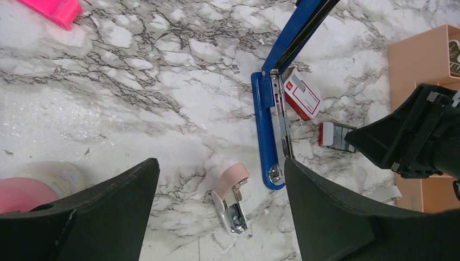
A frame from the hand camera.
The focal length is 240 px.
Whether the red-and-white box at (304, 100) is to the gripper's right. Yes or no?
Yes.
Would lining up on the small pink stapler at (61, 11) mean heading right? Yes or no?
No.
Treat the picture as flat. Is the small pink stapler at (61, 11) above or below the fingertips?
Above.
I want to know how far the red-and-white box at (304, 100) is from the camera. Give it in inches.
Roughly 12.5in.
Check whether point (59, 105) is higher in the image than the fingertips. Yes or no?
Yes.
